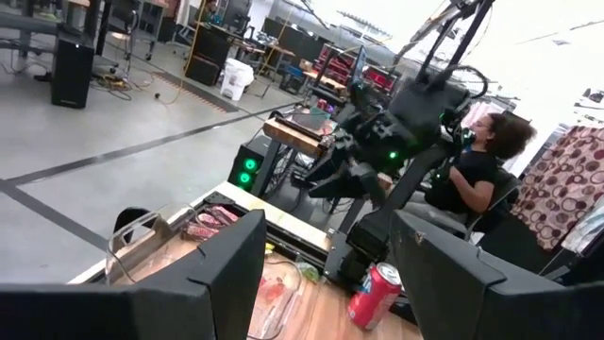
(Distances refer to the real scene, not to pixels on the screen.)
Straight-line distance, pixel [343, 242] to pixel [564, 213]: 10 ft.
Straight-line distance, pixel [548, 166] to pixel [558, 185]: 1 ft.
Straight-line distance, pixel [354, 33] to pixel [33, 155]: 15 ft.
The camera sees pixel [343, 242] at a depth of 3 ft.
The camera is separated from pixel [558, 185] by 9 ft.
Pixel [354, 33] lies at roughly 16 ft from the camera.
Comparing pixel [548, 166] and pixel [33, 155], the smaller distance from the camera belongs to pixel [33, 155].
